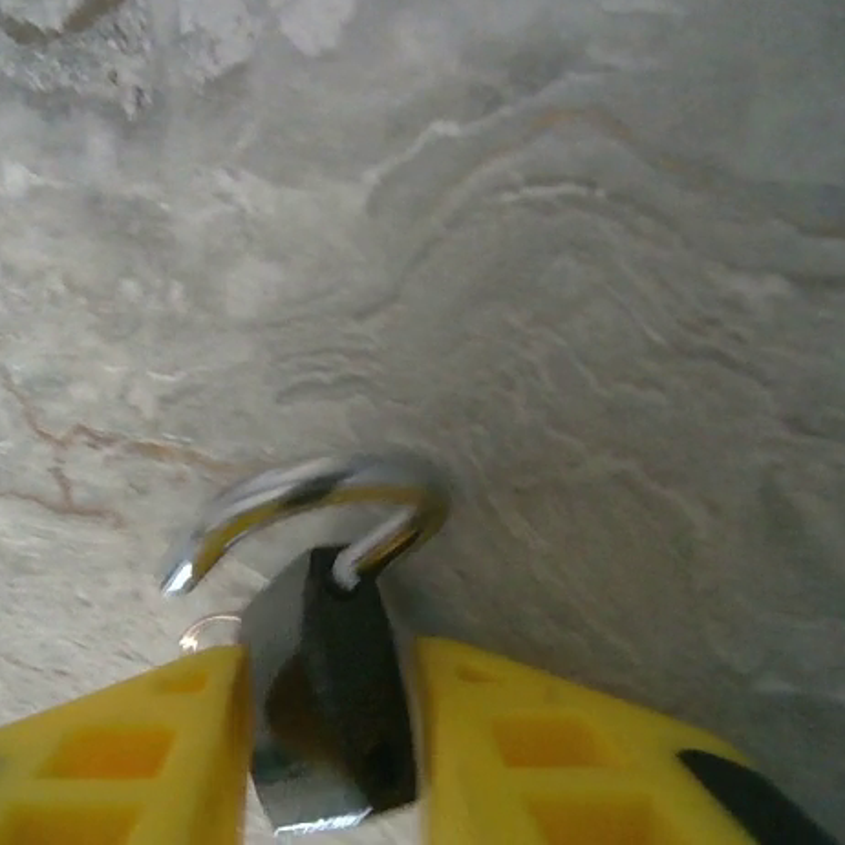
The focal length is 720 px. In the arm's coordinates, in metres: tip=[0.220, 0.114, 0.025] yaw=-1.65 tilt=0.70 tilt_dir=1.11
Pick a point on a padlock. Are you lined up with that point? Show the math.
Padlock: pixel (350, 608)
Going straight down, the gripper lands at: (332, 677)
Error right in the image ≈ 0.003 m
Error up in the image ≈ 0.010 m
Image right, in the arm's axes = (cos(yaw), sin(yaw)) = (cos(-1.65), sin(-1.65)) = (-0.079, -0.997)
Image up, in the arm's axes = (-sin(yaw), cos(yaw)) = (0.997, -0.079)
Move = error right · image right + error up · image up = 0.003 · (-0.079, -0.997) + 0.010 · (0.997, -0.079) = (0.010, -0.004) m
Goal = tip + move = (0.220, 0.114) + (0.010, -0.004) = (0.230, 0.110) m
Distance to move = √(0.010² + (-0.004)²) = 0.011 m
Lined up (within 0.02 m)? 0.011 < 0.02, so yes
